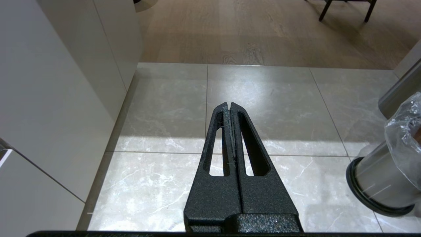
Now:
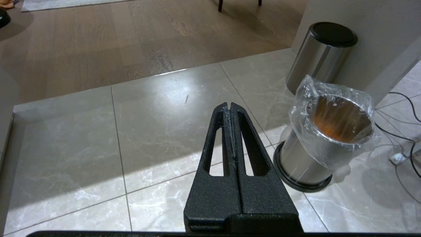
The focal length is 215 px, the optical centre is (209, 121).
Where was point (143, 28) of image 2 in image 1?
[243, 23]
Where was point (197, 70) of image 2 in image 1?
[286, 70]
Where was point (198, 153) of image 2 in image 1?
[273, 141]
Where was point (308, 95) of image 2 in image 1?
[414, 112]
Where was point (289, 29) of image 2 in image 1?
[396, 51]
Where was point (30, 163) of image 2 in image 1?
[138, 107]
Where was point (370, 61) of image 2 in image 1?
out of view
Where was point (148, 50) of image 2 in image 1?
[244, 43]
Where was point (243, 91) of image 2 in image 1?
[329, 99]
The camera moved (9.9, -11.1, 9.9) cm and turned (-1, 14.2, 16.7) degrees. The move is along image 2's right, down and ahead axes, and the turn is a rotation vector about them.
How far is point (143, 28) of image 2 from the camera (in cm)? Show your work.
Match in image 1: (243, 23)
Lens distortion: small
Corrected for the turn = (243, 23) rotated by (1, -14.2, -16.7) degrees = (160, 20)
Parallax in x = 160 - 143 = 17 px
Pixels from centre = 160 - 209 = -49 px
Depth = (focal length * move right - pixels from centre * move ahead) / parallax = (215 * 9.9 - (-49) * 9.9) / 17 = (2128.5 - (-485.1)) / 17 = 2613.6 / 17 = 153.7 cm
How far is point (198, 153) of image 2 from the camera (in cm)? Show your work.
Match in image 1: (273, 141)
Lens distortion: small
Corrected for the turn = (273, 141) rotated by (1, -14.2, -16.7) degrees = (221, 126)
Parallax in y = 126 - 153 = -27 px
Pixels from centre = 126 - 121 = 5 px
Depth = (focal length * move down - pixels from centre * move ahead) / parallax = (215 * (-11.1) - 5 * 9.9) / (-27) = (-2386.5 - 49.5) / (-27) = -2436 / (-27) = 90.2 cm
